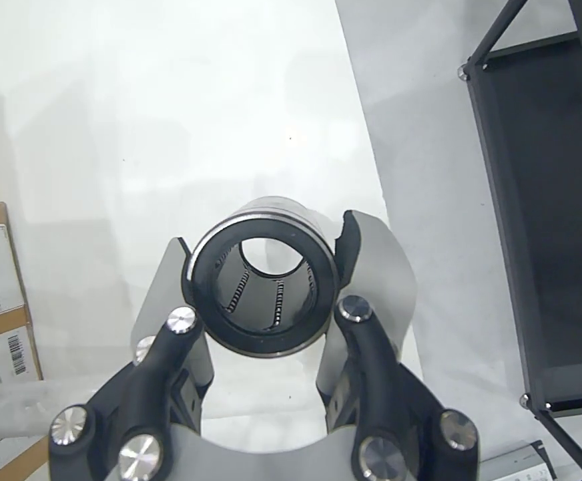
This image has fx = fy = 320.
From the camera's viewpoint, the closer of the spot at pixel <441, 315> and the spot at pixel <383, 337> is the spot at pixel <383, 337>.
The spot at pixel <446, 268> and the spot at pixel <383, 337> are 0.799 m apart.
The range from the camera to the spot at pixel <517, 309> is 0.732 m.
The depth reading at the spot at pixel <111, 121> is 0.231 m.
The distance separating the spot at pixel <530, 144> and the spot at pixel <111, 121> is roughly 0.826 m.
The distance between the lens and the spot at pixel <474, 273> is 0.783 m.
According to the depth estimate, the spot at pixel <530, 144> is 0.699 m from the camera.
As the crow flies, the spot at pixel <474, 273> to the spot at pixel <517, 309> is 0.120 m.
